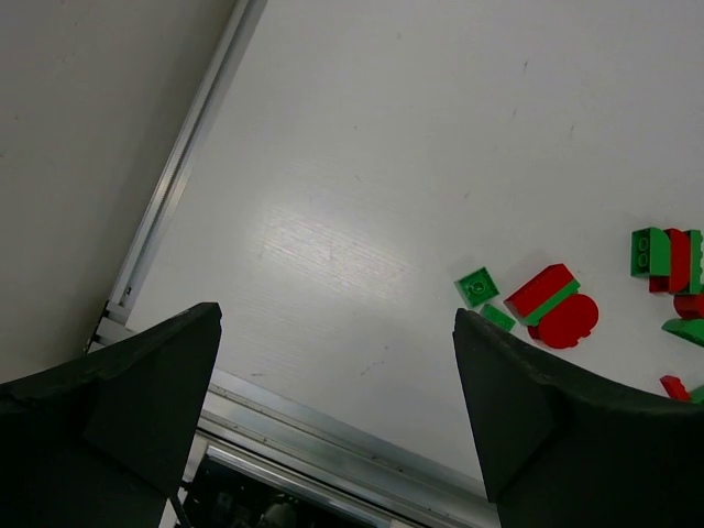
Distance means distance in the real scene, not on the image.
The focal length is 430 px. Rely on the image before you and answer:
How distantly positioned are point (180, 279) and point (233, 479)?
21.7 centimetres

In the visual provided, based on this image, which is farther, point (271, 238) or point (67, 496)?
point (271, 238)

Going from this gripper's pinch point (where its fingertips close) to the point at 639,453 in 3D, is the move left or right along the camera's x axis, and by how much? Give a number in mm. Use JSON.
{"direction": "right", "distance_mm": 42}

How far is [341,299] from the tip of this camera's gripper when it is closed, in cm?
31.3

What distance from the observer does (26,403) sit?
65mm

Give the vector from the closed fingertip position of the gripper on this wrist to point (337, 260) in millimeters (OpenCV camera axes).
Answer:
(-10, -25, 315)

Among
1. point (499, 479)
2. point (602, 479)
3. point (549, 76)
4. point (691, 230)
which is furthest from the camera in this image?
point (549, 76)

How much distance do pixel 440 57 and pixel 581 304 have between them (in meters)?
0.303

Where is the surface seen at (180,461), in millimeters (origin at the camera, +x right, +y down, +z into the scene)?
(-47, 54, 119)

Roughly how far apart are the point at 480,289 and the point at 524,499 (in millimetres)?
367

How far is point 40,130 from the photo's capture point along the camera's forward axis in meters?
0.356

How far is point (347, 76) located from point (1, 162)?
13.10 inches

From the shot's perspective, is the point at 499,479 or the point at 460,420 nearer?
the point at 499,479

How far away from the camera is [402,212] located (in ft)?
1.527

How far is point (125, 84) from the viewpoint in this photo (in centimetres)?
42.7

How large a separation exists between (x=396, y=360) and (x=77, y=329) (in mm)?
360

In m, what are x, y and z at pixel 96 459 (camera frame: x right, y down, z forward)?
(-0.048, 0.036, 0.079)

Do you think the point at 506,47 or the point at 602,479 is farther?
the point at 506,47

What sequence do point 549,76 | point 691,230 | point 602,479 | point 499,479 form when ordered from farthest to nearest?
1. point 549,76
2. point 691,230
3. point 499,479
4. point 602,479

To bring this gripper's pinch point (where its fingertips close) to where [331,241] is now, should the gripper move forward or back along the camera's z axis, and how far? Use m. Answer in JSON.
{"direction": "forward", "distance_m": 0.317}

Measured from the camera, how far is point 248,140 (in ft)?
1.574

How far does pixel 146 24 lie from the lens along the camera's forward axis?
1.387 ft

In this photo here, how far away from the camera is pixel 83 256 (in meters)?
0.457

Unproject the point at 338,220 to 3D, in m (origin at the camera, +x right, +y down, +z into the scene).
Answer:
(-0.015, -0.051, 0.468)

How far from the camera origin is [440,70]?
0.477m

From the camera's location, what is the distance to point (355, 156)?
1.551 feet

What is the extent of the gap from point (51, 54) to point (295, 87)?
0.749 feet
